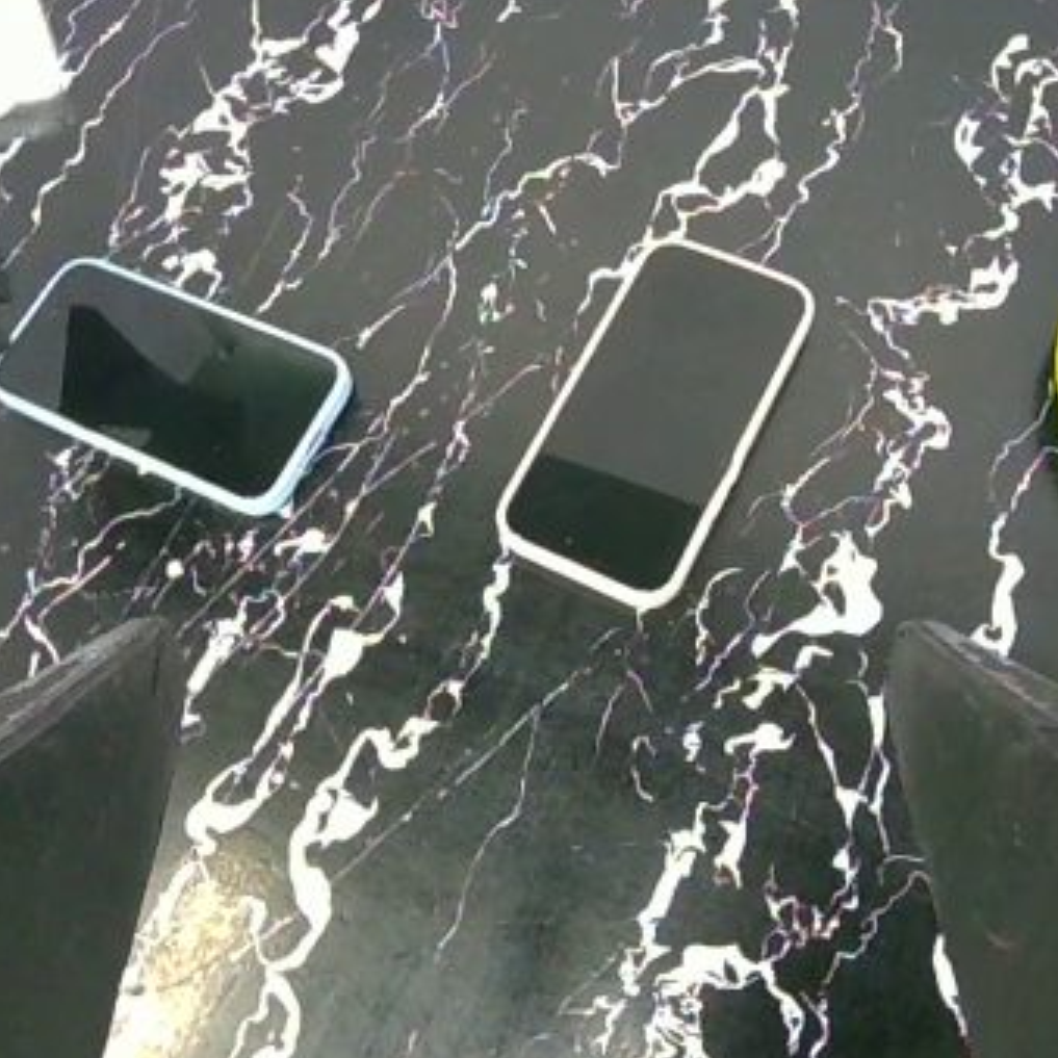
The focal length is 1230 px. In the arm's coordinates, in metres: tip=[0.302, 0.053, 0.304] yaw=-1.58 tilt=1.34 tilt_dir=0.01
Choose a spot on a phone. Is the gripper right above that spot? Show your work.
Phone: pixel (613, 500)
Spot straight below the gripper: (625, 939)
Error right in the picture ≈ 0.001 m
Error up in the picture ≈ 0.156 m
Picture right, in the arm's axes = (cos(yaw), sin(yaw)) = (cos(-1.58), sin(-1.58)) = (-0.009, -1.000)
Picture up, in the arm's axes = (-sin(yaw), cos(yaw)) = (1.000, -0.009)
Move = error right · picture right + error up · picture up = 0.001 · (-0.009, -1.000) + 0.156 · (1.000, -0.009) = (0.156, -0.002) m
New position = tip + move = (0.302, 0.053) + (0.156, -0.002) = (0.458, 0.051) m
Distance to move = √(0.156² + (-0.002)²) = 0.156 m
Lined up (within 0.02 m)? 0.156 ≥ 0.02, so no
